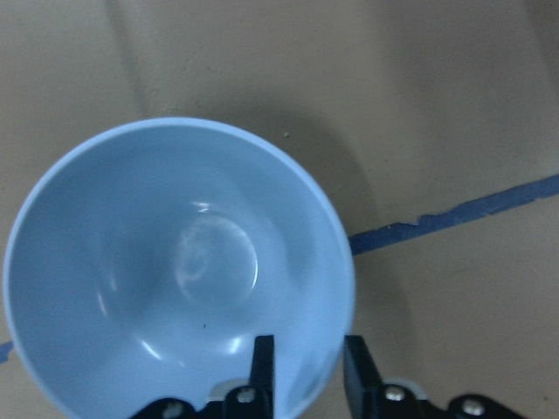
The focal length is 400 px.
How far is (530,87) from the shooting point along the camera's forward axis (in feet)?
0.677

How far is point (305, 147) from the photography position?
20.9 cm

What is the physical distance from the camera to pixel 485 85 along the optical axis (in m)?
0.206

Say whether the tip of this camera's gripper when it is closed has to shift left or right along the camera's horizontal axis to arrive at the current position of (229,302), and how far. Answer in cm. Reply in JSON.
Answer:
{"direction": "left", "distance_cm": 3.9}

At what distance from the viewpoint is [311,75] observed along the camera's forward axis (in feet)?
0.680

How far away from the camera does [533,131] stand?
0.207m

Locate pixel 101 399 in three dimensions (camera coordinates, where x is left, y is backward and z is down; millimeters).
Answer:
(77, -170, 81)

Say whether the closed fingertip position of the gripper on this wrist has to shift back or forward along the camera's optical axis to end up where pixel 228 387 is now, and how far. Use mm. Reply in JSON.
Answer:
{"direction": "back", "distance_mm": 43}

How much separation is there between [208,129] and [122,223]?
69 mm

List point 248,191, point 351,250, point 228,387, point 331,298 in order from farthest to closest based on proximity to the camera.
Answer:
point 351,250 > point 248,191 > point 331,298 > point 228,387

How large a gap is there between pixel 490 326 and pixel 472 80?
0.128 meters

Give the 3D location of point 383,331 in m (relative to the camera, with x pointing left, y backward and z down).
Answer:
(-0.052, -0.212, 0.064)

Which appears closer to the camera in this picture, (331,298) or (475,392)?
(331,298)

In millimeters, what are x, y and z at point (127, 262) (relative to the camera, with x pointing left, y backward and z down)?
(76, -195, 26)

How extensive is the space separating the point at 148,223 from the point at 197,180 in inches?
1.30

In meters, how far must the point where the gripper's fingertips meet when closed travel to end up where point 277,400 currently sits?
0.026

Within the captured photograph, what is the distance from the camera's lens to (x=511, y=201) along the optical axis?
208 mm

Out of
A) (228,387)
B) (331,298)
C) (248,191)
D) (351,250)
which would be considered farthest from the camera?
(351,250)

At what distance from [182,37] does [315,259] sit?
132 mm

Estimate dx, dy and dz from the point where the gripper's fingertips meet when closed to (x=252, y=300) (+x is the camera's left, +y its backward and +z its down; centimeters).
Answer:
(2.7, -4.3, -1.2)

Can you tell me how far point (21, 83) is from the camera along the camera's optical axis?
20.9 centimetres

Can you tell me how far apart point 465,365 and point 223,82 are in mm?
195

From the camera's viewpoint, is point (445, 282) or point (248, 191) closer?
point (248, 191)

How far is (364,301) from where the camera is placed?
0.211 meters

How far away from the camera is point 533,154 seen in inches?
8.17

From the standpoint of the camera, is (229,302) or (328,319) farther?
(229,302)

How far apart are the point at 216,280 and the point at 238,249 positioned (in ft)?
0.064
